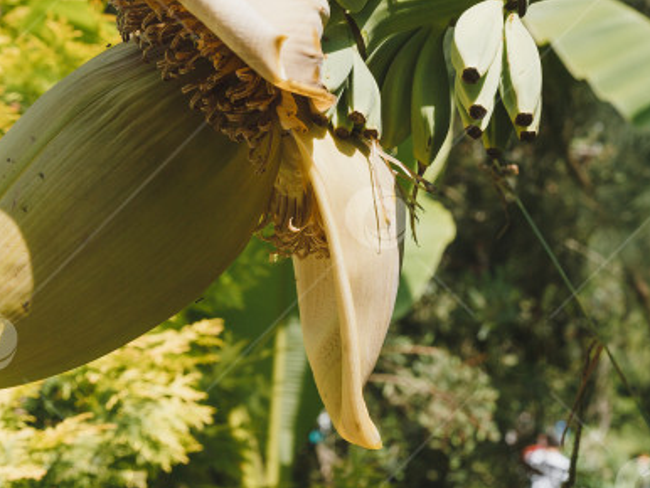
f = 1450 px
[request] teleop here, will the green banana fruit seen at [431, 100] fit between the pads at 9.7 millimetres open? Return a boolean.
[reply] false
[request] Taking depth into account, what's the distance between the unripe banana cluster seen at [423, 59] and the green banana fruit seen at [431, 100]? Spell it out.
[reply] twenty-two millimetres
